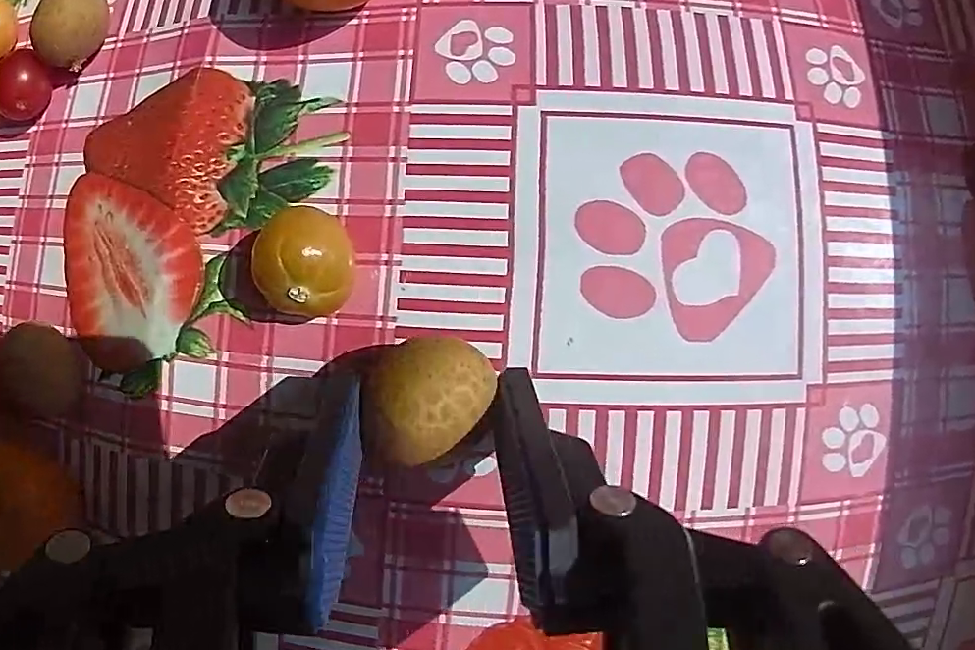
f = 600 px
Operator: Would swinging the camera left bring the yellow tomato located at x=301, y=259 closer to the middle of the image?
Robot: Yes
Operator: Which way does the yellow tomato located at x=301, y=259 travel if it's shoved inward, toward the photo's middle, left or right?
Robot: Right
